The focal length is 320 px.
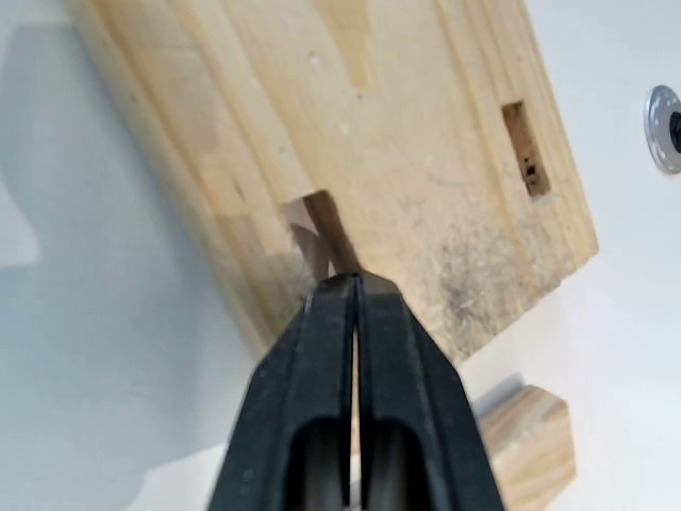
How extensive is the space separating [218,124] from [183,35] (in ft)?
0.074

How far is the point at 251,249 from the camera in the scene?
88 mm

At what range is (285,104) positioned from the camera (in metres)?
0.092

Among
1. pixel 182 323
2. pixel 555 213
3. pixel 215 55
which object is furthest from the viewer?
pixel 555 213

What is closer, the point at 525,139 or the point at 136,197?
the point at 136,197

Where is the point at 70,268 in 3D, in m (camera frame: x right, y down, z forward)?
(-0.084, -0.001, 0.099)

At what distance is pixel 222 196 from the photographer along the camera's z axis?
8.5 cm

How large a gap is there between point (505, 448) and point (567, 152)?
137mm

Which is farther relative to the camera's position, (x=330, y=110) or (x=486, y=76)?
(x=486, y=76)

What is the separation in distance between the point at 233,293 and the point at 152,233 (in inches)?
1.57

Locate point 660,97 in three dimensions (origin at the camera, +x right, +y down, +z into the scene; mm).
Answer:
(236, -130, 236)

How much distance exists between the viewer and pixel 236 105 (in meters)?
0.087

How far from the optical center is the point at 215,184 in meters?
0.084

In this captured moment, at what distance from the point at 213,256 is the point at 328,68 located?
6.6 cm

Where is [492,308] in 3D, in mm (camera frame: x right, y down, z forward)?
(55, 14, 122)

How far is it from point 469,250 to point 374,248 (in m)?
0.039

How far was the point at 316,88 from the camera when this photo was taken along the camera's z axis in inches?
3.80

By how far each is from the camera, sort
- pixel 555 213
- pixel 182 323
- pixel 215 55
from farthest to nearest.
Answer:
pixel 555 213
pixel 182 323
pixel 215 55

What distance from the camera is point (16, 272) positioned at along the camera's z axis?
0.309ft

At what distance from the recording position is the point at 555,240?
139 mm

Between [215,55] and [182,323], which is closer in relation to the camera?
[215,55]

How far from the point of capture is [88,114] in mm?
99
